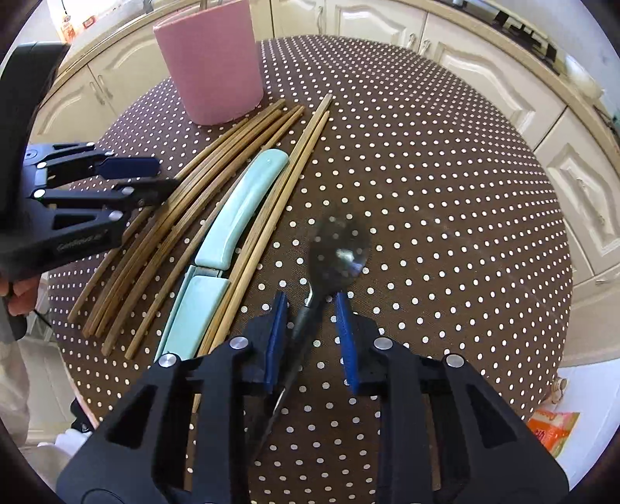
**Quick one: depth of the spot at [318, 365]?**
10.2 centimeters.

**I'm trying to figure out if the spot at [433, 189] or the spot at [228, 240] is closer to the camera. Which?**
The spot at [228, 240].

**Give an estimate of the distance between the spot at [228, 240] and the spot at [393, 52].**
31.7 centimeters.

